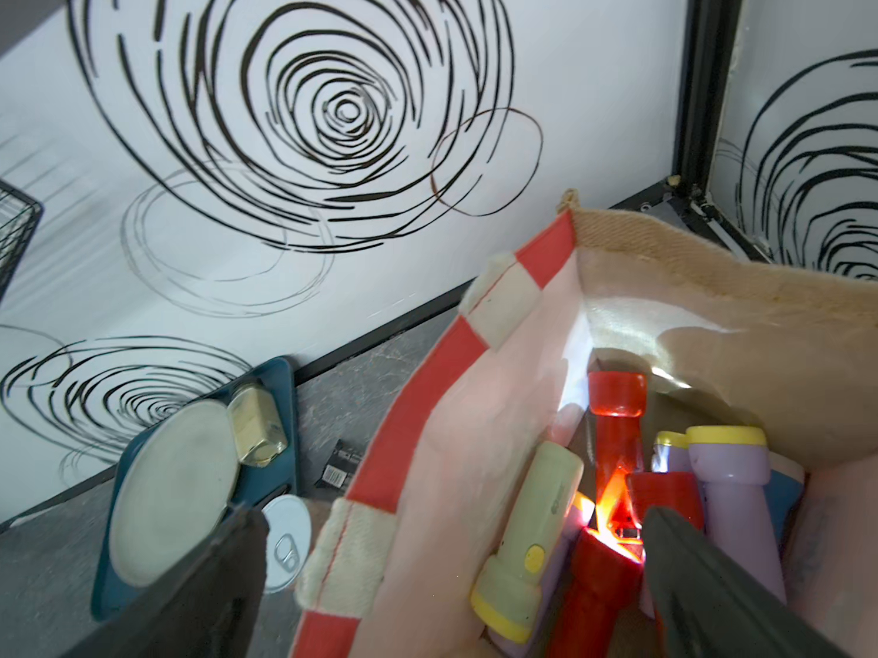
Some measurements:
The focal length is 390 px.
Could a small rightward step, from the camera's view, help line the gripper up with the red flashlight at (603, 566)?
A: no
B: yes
B: yes
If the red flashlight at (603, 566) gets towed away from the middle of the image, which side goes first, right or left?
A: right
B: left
A: right
